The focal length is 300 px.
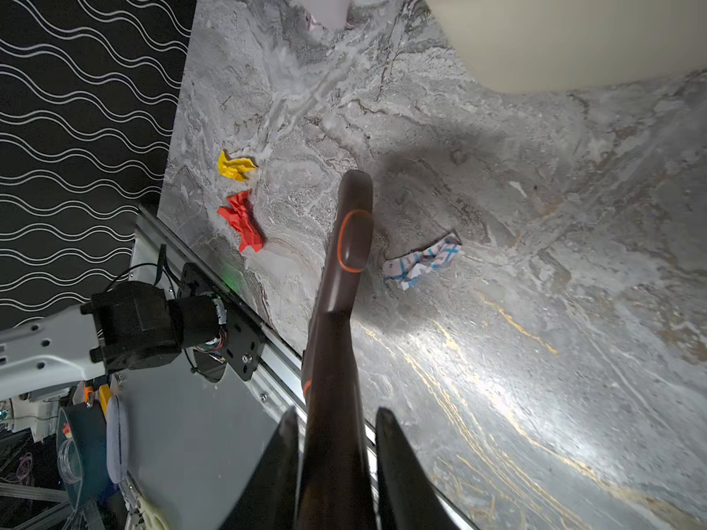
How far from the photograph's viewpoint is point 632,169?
0.194 meters

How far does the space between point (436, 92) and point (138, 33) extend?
499mm

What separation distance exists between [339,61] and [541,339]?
11.85 inches

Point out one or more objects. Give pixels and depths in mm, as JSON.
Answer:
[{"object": "table", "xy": [498, 394], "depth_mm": 240}]

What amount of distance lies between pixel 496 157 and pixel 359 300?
16.8 centimetres

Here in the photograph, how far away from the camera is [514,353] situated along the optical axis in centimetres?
23.4

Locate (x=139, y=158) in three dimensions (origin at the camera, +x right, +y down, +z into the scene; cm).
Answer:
(-39.3, -18.3, 51.9)

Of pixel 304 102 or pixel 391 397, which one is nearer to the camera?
pixel 391 397

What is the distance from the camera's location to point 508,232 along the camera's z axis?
232mm

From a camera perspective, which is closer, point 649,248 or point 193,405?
point 649,248

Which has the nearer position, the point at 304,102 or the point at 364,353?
the point at 364,353

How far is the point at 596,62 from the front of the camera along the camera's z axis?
15.7 centimetres

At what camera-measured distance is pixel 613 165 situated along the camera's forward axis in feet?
0.652

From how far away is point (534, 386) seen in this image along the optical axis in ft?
0.745

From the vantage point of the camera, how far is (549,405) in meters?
0.223

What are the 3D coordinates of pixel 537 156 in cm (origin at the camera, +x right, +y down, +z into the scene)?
(13.2, -7.3, 21.9)

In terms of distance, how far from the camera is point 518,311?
230 millimetres

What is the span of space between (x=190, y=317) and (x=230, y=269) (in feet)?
0.262
